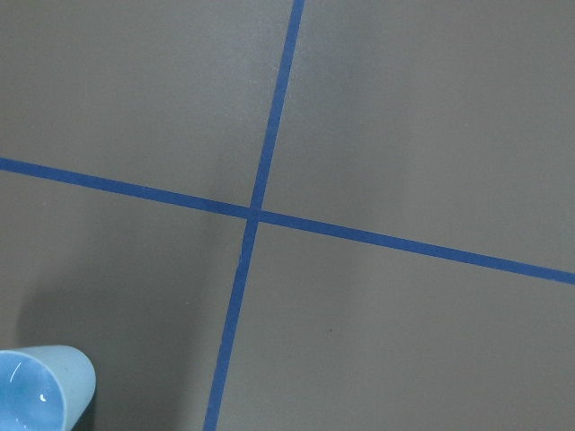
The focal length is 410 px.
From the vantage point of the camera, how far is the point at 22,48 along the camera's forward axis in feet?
1.172

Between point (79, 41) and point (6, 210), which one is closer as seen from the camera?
point (6, 210)

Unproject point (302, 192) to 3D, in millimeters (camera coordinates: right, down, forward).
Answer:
(13, -19, 368)

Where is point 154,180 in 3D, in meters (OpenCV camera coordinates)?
(-0.114, -0.028, 0.355)

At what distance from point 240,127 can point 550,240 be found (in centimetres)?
30.7

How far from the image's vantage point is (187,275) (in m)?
0.348

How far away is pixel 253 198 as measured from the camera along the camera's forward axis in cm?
36.2

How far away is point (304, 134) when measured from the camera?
0.375m

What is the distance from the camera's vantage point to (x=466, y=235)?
1.247 ft

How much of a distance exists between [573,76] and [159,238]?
431mm

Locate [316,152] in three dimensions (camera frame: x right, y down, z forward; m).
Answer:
(0.026, -0.056, 0.375)

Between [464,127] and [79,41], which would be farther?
[464,127]

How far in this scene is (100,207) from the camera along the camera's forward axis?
347mm

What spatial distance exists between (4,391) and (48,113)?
8.84 inches

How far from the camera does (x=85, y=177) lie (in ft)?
1.143

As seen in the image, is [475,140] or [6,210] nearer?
[6,210]

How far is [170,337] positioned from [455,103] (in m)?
0.335

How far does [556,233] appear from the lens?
1.281ft

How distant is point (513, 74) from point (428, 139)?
11.5 centimetres

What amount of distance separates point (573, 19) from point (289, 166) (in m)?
0.337

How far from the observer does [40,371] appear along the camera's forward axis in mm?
323
